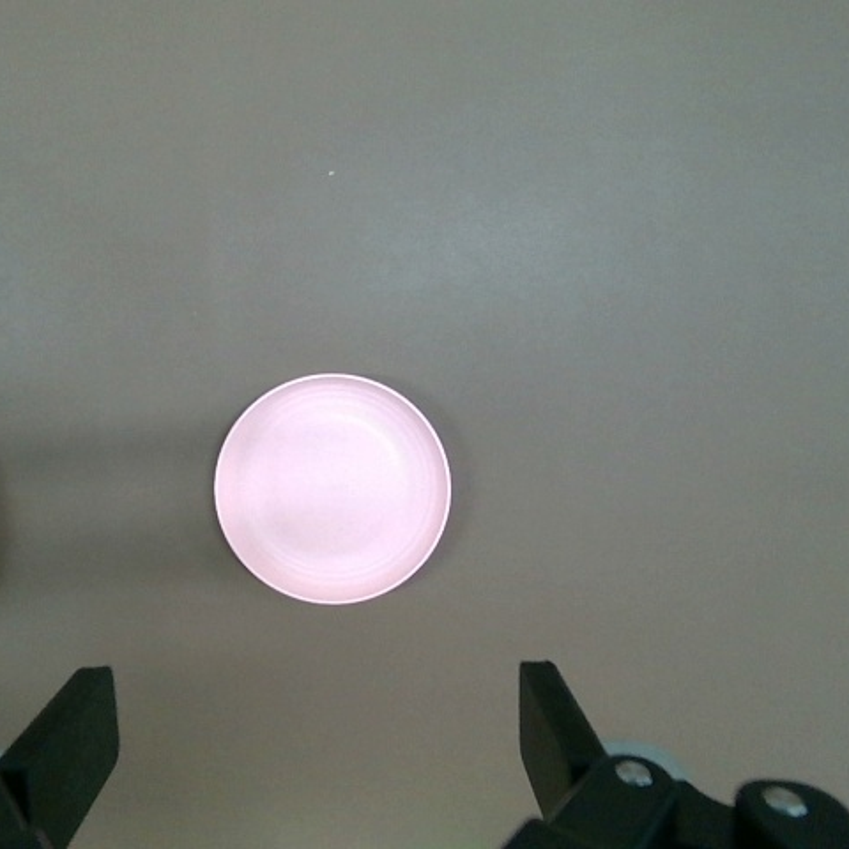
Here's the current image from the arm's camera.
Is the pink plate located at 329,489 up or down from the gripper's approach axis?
down

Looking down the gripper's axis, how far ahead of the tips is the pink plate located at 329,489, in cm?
41.8 centimetres

